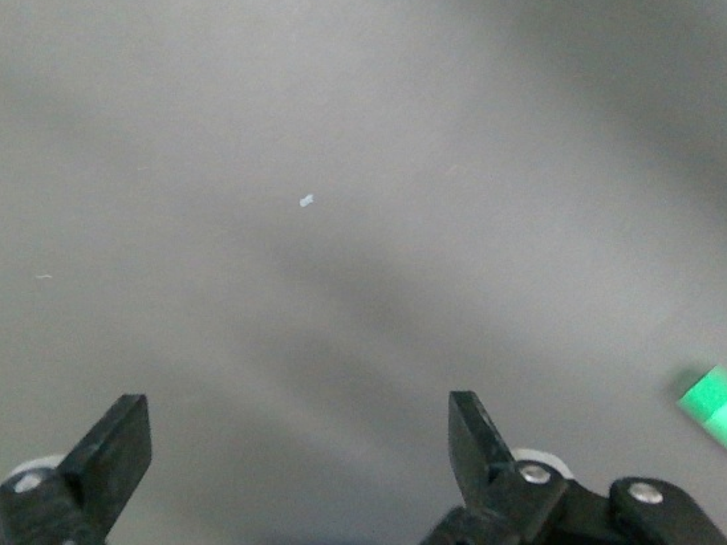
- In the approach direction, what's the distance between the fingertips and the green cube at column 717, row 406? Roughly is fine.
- 261 millimetres.
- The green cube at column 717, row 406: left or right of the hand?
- Right.
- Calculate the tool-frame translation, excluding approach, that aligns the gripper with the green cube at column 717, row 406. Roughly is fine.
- Right by 336 millimetres, down by 109 millimetres.
